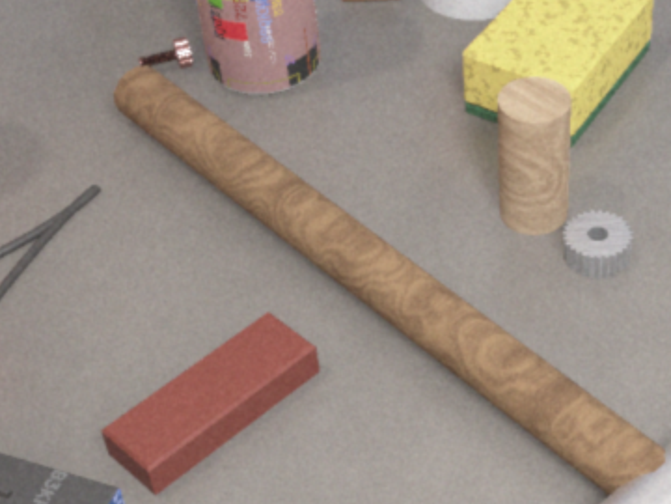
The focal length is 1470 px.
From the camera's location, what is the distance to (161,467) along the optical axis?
53.0cm

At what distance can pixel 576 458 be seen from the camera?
0.51 m

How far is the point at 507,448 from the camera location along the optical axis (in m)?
0.54

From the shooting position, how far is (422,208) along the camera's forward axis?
2.077ft

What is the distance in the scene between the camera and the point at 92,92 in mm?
709

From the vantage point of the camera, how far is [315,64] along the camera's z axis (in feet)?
2.29

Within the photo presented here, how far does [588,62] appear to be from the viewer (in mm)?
639

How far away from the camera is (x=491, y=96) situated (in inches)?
25.93
